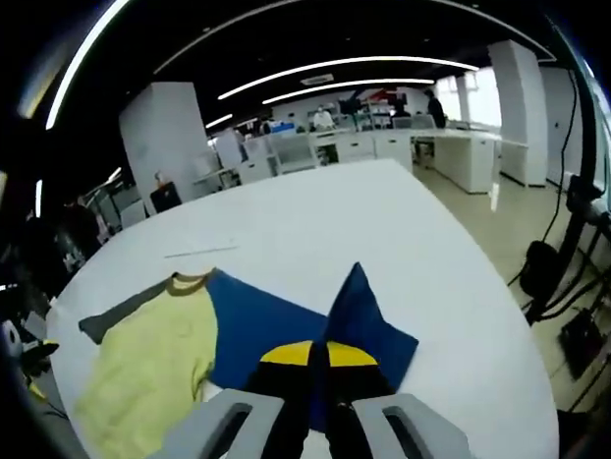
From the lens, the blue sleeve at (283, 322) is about 0.232m away.
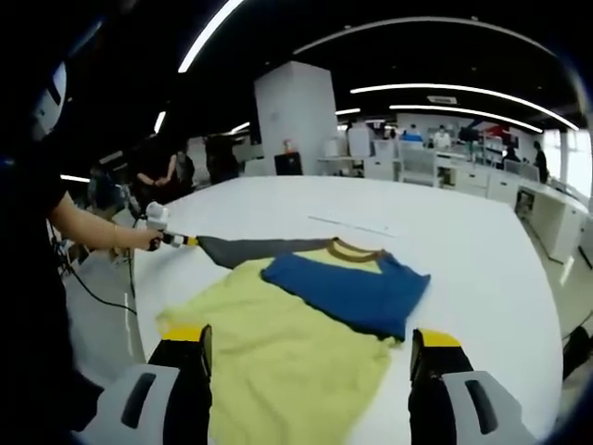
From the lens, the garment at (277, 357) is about 0.219m away.
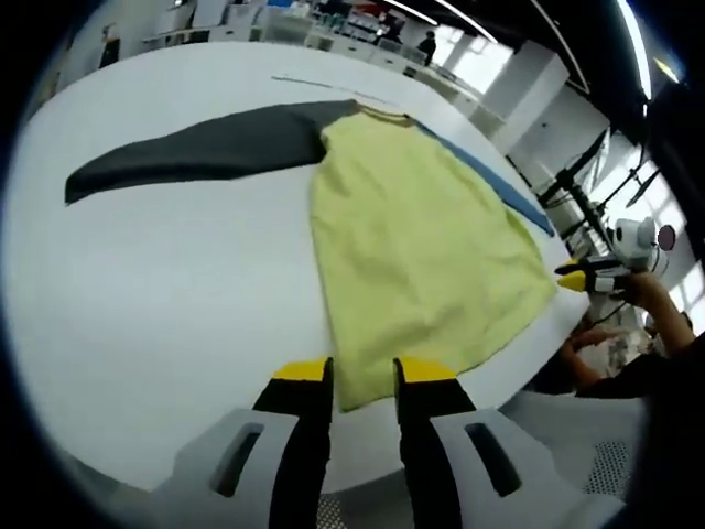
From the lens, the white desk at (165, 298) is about 0.106m away.
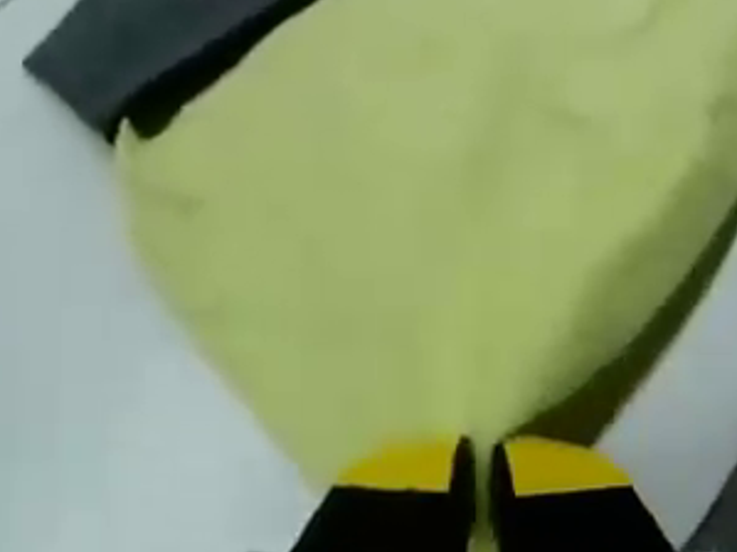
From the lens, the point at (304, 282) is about 0.187m away.
